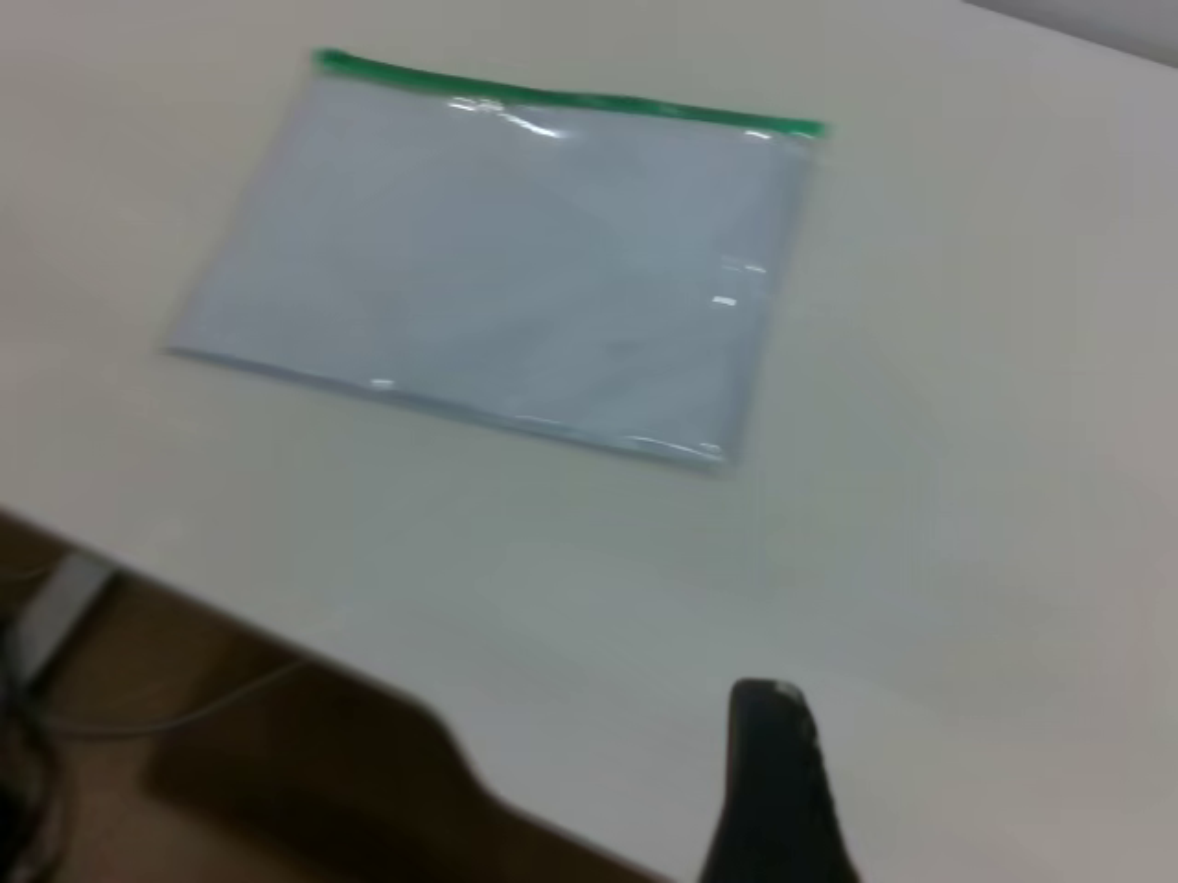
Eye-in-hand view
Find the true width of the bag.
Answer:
0.303 m
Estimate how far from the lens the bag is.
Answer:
0.621 m
